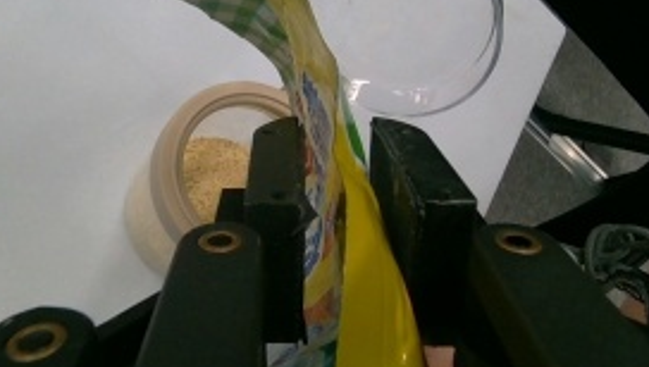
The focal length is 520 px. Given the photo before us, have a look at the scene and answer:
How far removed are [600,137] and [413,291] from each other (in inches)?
56.19

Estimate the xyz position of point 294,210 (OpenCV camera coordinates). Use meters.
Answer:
(-0.005, 0.004, 0.081)

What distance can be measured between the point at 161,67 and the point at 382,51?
0.502ft

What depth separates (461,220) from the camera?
0.080 metres

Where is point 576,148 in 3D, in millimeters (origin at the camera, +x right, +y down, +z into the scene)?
(667, -94, 1427)

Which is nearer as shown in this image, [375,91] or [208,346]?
[208,346]

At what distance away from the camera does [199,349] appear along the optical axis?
0.184 feet

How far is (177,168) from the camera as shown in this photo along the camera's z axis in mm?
194

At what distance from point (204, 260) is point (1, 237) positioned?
21.8 cm

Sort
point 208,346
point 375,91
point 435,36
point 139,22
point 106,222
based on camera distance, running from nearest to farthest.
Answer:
1. point 208,346
2. point 435,36
3. point 375,91
4. point 106,222
5. point 139,22

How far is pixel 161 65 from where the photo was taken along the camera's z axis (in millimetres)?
296

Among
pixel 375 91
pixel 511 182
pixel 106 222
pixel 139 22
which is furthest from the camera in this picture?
pixel 511 182

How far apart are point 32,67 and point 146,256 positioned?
0.118 metres

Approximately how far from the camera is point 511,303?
6.6 cm

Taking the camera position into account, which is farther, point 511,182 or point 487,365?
point 511,182

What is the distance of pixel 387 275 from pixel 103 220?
220mm

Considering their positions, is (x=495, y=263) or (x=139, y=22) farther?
(x=139, y=22)

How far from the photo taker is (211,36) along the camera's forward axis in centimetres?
31.6

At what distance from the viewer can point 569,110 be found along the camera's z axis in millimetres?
1436

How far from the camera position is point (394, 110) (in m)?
0.209

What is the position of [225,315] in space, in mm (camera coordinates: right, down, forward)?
(-12, 16, 61)

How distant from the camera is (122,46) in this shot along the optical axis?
0.288 m

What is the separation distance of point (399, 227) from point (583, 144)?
4.976ft
